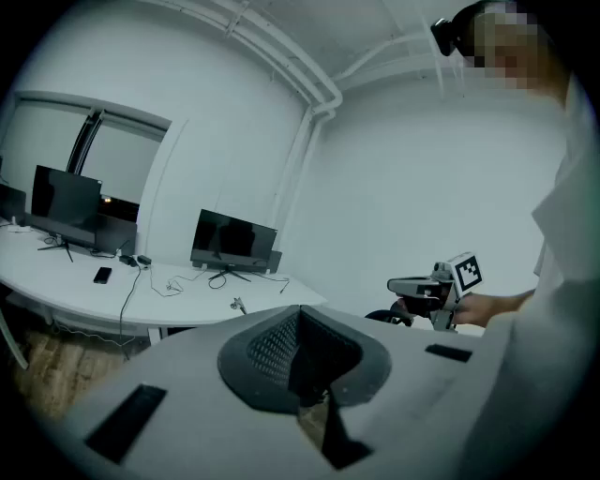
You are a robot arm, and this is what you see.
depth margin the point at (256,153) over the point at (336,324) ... 43.8 inches
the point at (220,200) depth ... 42.3 inches
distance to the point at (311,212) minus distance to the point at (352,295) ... 17.6 inches
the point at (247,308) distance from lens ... 28.5 inches
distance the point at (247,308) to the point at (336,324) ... 31.7 inches
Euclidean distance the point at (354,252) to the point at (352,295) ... 14.3 inches
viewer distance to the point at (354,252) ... 45.3 inches
